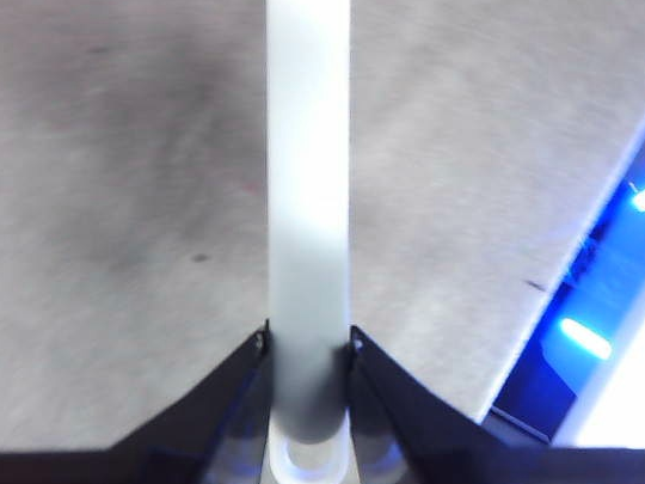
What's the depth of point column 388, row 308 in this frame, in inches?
10.0 in.
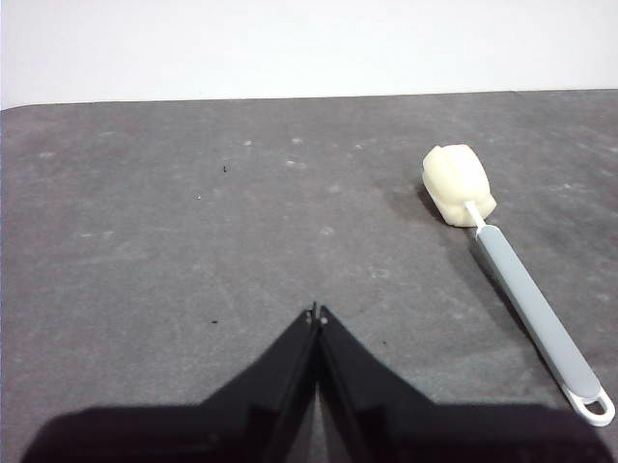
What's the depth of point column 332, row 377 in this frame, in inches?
3.7 in.
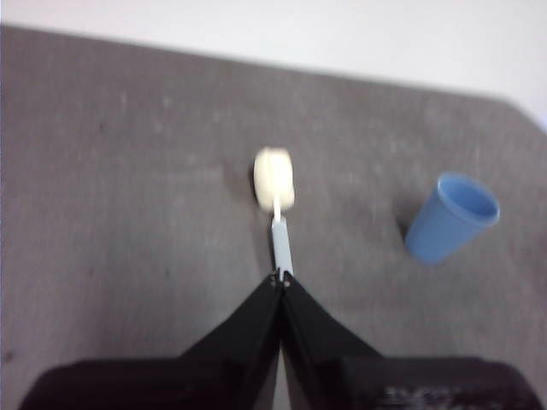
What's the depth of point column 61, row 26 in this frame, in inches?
26.5 in.
